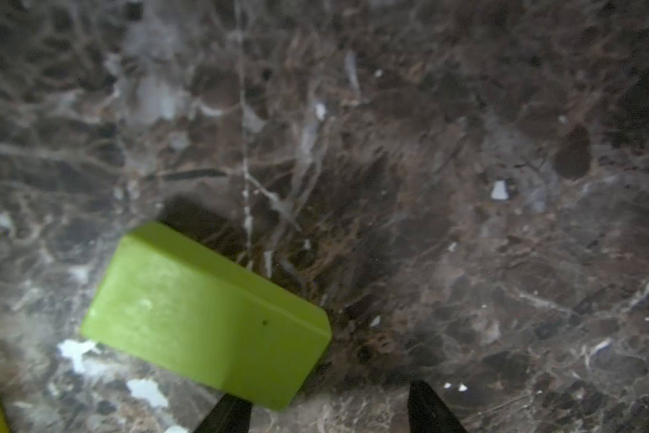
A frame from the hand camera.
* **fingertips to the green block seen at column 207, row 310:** 5 cm
